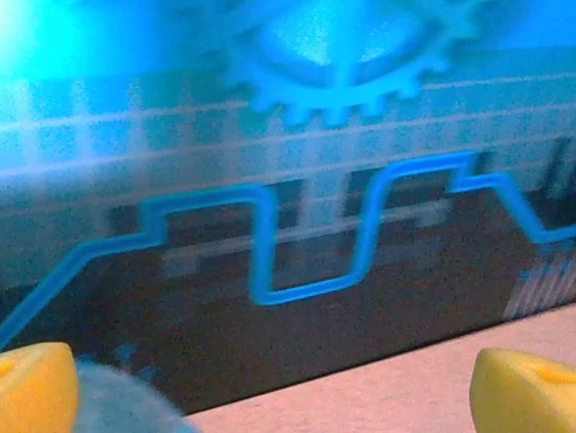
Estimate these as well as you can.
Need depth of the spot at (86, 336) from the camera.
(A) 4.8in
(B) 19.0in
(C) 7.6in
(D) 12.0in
B
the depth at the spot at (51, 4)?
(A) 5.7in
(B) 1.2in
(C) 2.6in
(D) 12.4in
D
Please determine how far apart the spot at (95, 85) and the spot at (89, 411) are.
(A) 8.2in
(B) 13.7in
A
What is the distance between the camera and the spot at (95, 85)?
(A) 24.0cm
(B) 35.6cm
B
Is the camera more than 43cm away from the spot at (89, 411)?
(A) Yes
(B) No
B
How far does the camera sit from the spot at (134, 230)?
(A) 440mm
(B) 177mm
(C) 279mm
A
